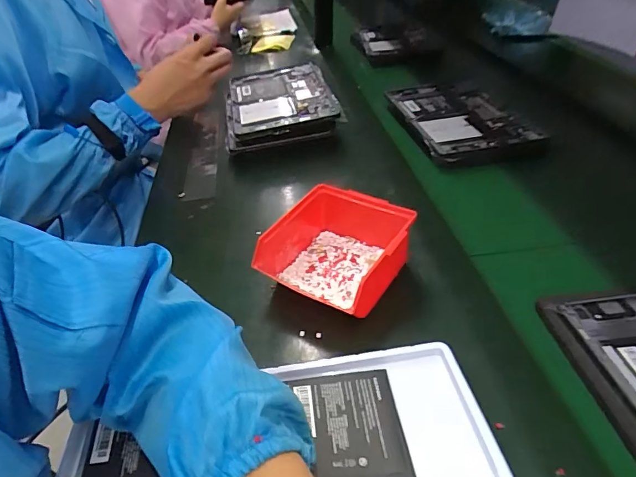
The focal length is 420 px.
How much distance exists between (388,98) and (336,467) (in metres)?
0.668

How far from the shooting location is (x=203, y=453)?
0.244m

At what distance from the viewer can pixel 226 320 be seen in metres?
0.326

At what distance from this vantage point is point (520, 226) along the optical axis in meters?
0.676

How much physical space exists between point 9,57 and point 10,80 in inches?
1.21

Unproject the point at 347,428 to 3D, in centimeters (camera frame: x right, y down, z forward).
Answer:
(2.2, 14.5, 32.4)

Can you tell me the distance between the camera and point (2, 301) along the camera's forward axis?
0.663ft

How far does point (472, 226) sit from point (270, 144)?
34.4 centimetres

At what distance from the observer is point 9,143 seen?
49.0 centimetres

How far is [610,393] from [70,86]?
70.4 cm

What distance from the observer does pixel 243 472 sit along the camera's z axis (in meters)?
0.238

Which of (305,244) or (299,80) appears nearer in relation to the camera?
(305,244)

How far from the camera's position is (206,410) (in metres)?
0.250

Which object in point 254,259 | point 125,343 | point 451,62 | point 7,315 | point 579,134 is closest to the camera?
point 7,315

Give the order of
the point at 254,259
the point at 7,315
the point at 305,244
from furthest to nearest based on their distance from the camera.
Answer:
the point at 305,244, the point at 254,259, the point at 7,315

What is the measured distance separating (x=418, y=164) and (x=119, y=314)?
54.2cm

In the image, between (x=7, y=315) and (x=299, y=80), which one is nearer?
(x=7, y=315)

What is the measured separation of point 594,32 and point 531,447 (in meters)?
0.899

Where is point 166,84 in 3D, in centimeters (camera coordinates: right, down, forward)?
(-23.2, -23.5, 61.9)

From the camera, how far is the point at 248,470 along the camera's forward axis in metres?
0.238

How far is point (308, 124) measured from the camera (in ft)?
2.135

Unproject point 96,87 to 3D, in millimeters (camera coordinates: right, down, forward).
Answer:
(-327, -224, 588)

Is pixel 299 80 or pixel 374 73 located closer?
pixel 299 80
